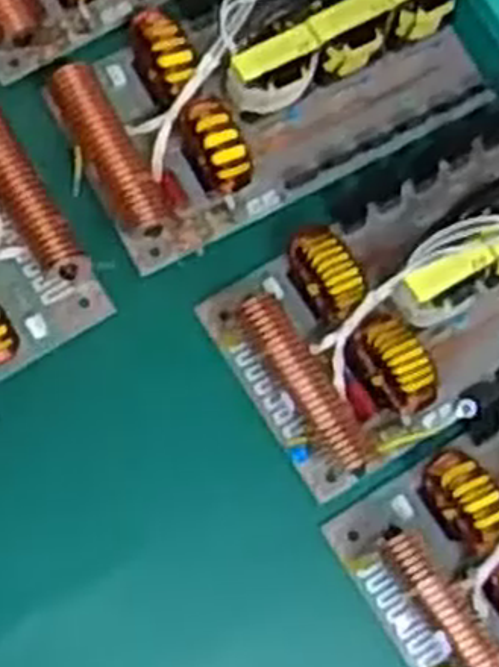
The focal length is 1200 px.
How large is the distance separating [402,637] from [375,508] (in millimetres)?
66

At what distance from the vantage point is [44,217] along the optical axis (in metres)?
0.60

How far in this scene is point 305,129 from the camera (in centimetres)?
67.7

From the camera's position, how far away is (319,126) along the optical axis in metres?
0.68

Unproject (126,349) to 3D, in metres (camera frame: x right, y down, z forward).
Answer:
(-0.067, 0.009, 0.651)

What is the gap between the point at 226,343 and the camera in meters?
0.64

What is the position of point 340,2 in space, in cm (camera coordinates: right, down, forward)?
(4.8, -17.5, 63.8)

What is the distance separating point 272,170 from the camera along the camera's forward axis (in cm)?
66.1

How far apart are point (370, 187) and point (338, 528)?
187 mm

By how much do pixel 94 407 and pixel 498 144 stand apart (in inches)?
10.50

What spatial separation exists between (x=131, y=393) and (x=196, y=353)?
4.2cm

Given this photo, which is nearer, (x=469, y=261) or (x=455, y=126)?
(x=469, y=261)

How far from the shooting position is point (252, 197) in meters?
0.66

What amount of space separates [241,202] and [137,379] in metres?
0.11

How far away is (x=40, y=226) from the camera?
1.975 feet

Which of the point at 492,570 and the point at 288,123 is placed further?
the point at 288,123

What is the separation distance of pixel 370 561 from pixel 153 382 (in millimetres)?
148

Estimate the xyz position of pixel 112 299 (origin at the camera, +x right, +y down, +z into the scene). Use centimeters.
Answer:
(-7.5, -1.9, 65.4)

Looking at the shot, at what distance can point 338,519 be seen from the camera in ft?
2.06

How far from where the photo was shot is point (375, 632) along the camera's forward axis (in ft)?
2.04
